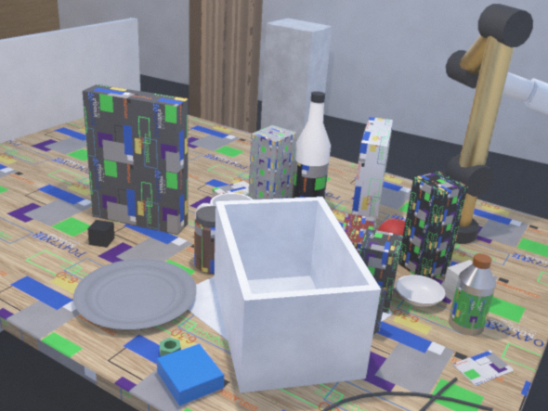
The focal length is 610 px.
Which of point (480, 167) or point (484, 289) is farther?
point (480, 167)

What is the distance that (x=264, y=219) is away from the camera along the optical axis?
112.7 cm

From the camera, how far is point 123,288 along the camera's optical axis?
1.134m

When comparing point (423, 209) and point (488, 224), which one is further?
point (488, 224)

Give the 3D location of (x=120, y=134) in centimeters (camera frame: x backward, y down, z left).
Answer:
(-125.9, -14.6, 31.5)

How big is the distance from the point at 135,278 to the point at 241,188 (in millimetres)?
376

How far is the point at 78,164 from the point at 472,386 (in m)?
1.125

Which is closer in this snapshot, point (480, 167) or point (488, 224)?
point (480, 167)

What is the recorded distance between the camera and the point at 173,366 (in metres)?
0.924

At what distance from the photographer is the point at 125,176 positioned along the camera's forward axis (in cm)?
130.0

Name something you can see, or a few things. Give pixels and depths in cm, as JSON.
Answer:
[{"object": "box", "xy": [271, 163], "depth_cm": 128.2}, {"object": "card", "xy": [482, 367], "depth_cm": 100.4}, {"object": "bowl", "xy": [420, 290], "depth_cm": 118.6}]

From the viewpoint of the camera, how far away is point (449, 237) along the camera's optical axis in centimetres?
120.2

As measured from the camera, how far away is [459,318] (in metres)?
1.074

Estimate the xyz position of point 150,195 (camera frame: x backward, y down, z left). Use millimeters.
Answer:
(-1302, -22, 263)

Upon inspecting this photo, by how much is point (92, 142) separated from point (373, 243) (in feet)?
2.051

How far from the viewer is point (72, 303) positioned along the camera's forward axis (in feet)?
3.579

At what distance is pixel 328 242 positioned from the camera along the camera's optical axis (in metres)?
1.083

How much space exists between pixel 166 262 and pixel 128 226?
16.9cm
